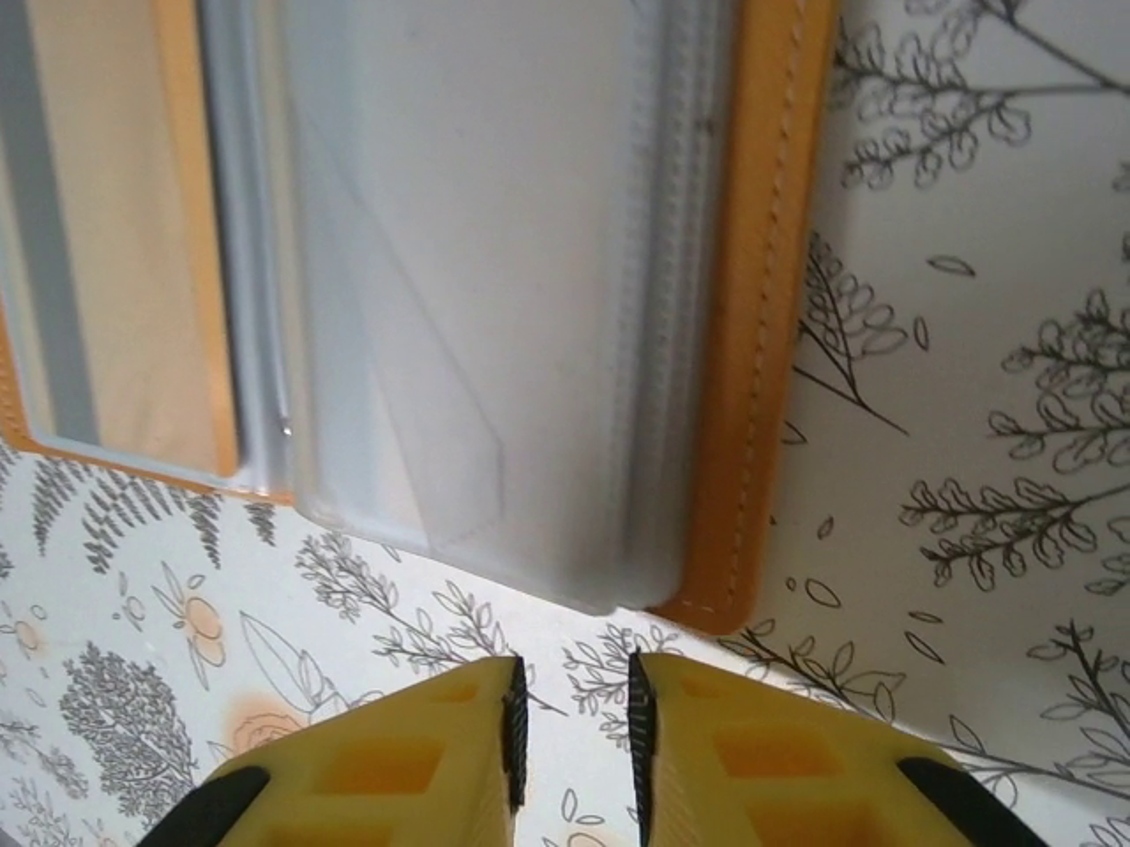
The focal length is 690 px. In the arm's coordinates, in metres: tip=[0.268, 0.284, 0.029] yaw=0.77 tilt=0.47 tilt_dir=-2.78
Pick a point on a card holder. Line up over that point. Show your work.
Card holder: pixel (500, 228)
Spot straight below the gripper: (623, 624)
Gap right in the picture ≈ -0.009 m
Gap up in the picture ≈ 0.060 m
Picture right, in the arm's axes = (cos(yaw), sin(yaw)) = (cos(0.77), sin(0.77)) = (0.718, 0.696)
Picture up, in the arm's axes = (-sin(yaw), cos(yaw)) = (-0.696, 0.718)
Move = gap right × picture right + gap up × picture up = -0.009 × (0.718, 0.696) + 0.060 × (-0.696, 0.718) = (-0.048, 0.037) m
Target = tip + move = (0.268, 0.284) + (-0.048, 0.037) = (0.220, 0.321) m
Length of the move = √((-0.048)² + 0.037²) = 0.061 m
Lined up already (within 0.02 m)? 0.061 ≥ 0.02, so no
